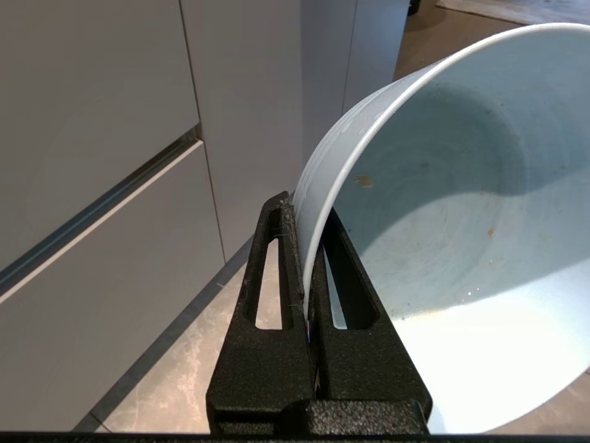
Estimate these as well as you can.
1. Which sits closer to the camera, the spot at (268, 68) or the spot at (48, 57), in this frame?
the spot at (48, 57)
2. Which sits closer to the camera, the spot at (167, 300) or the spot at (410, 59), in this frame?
the spot at (167, 300)
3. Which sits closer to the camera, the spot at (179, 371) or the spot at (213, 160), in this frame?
the spot at (213, 160)
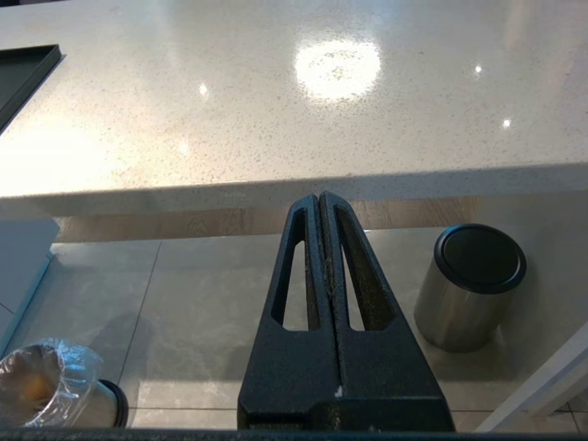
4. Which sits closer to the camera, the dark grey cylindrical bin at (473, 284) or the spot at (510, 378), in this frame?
the dark grey cylindrical bin at (473, 284)
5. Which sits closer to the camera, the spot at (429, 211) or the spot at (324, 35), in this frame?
the spot at (324, 35)
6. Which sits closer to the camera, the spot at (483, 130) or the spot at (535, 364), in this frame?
the spot at (483, 130)
